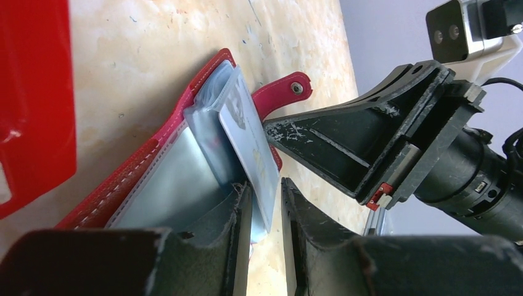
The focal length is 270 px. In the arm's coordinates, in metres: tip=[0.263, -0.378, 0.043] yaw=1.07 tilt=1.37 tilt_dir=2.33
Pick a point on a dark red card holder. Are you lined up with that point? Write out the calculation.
Dark red card holder: at (91, 214)
Going straight down, the gripper lands at: (256, 183)
Error right in the picture ≈ -0.078 m
Error up in the picture ≈ -0.022 m
Picture right, in the arm's axes = (cos(yaw), sin(yaw)) = (cos(1.07), sin(1.07)) = (0.480, 0.877)
Picture up, in the arm's axes = (-sin(yaw), cos(yaw)) = (-0.877, 0.480)
Move = error right × picture right + error up × picture up = -0.078 × (0.480, 0.877) + (-0.022) × (-0.877, 0.480) = (-0.018, -0.079) m
Target = tip + move = (0.263, -0.378) + (-0.018, -0.079) = (0.245, -0.457) m
Length of the move = √((-0.018)² + (-0.079)²) = 0.081 m
Lined up (within 0.02 m)? 0.081 ≥ 0.02, so no
